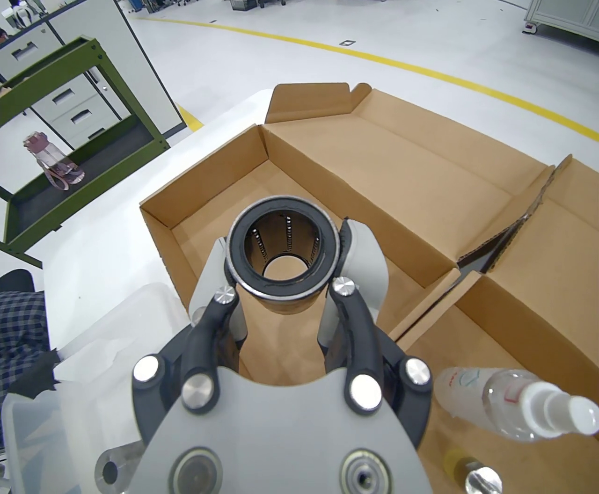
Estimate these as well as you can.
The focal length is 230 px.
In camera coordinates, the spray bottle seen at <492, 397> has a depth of 0.113 metres.
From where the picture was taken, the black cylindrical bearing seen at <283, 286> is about 0.098 metres away.
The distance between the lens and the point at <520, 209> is 0.179 metres.
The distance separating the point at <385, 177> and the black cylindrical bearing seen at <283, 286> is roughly 0.220 metres.
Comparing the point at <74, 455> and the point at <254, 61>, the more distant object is the point at <254, 61>.
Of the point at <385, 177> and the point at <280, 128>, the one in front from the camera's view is the point at <385, 177>.
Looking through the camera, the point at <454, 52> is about 1.593 metres away.
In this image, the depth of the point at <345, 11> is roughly 2.449 metres.
